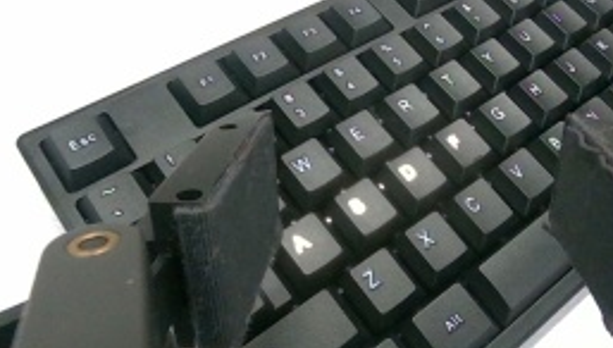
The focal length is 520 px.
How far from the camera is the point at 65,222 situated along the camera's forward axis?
142mm

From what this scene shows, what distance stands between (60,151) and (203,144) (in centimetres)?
6.7

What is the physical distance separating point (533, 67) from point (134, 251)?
0.486ft

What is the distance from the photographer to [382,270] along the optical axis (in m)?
0.132

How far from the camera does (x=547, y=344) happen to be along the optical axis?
0.141 meters

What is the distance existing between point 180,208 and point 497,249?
0.097 m

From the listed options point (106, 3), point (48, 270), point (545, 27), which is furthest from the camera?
point (106, 3)

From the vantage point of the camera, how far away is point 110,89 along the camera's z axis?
7.30 inches

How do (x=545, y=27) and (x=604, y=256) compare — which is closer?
(x=604, y=256)

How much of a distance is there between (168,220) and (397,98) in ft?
0.319

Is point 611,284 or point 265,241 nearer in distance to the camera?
point 611,284

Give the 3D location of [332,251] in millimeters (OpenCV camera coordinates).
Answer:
(7, 20, 134)

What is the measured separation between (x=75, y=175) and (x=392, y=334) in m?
0.092

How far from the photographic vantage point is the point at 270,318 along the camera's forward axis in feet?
0.425

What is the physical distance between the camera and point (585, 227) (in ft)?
0.299

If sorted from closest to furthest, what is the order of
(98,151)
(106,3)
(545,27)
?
(98,151)
(545,27)
(106,3)

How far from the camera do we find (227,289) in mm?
84

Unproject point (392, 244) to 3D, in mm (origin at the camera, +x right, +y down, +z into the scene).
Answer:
(24, 20, 141)

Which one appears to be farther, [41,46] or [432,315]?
[41,46]

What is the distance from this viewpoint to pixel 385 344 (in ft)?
0.405

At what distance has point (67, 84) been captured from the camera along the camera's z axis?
186 millimetres

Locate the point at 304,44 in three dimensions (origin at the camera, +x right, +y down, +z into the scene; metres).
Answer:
(0.000, -0.041, 0.169)

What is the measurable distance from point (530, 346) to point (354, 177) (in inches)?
2.81
